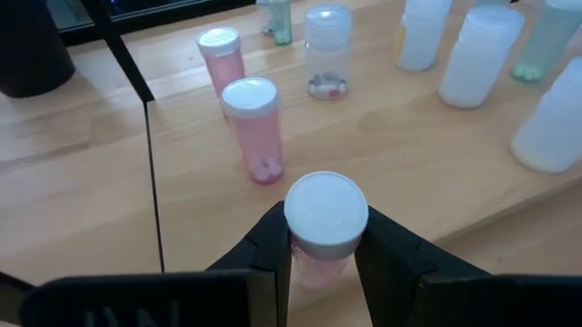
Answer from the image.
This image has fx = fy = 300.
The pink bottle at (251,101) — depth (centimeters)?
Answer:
14.1 centimeters
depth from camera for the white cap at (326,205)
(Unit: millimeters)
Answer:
91 millimeters
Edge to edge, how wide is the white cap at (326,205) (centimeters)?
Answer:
2.5 centimeters
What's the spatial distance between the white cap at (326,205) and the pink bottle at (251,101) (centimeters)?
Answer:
7.3 centimeters
